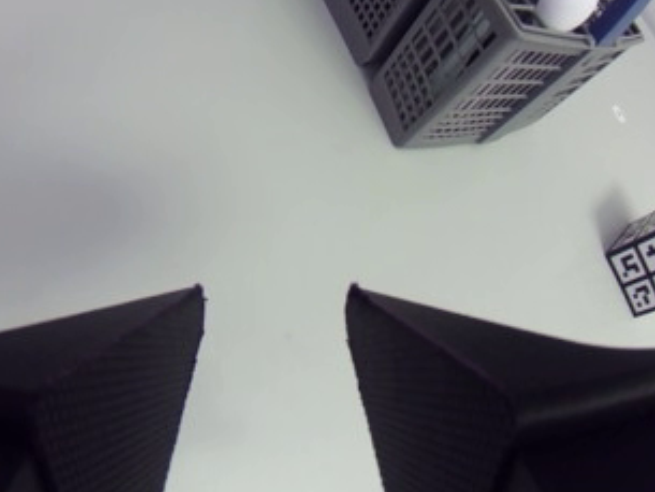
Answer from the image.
Operator: What's the z-distance of the spot at (370, 392) from the camera? Round it.
Robot: I'd estimate 5 inches.
Operator: depth from camera for the spot at (314, 250)
Round it.
Robot: Estimated at 10 inches.
Operator: how far apart the spot at (477, 415) and the spot at (370, 392)
Round it.
Robot: About 2 inches, straight-line.
Operator: Which of the spot at (477, 415) and the spot at (9, 136) is at the greater distance from the camera?
Robot: The spot at (9, 136).
Operator: For the spot at (331, 342) and the spot at (602, 209), which is farther from the camera?
Robot: That would be the spot at (602, 209).
Operator: What's the straight distance from the spot at (331, 342) over to the spot at (602, 209)? Round it.
Robot: It comes to 10 inches.
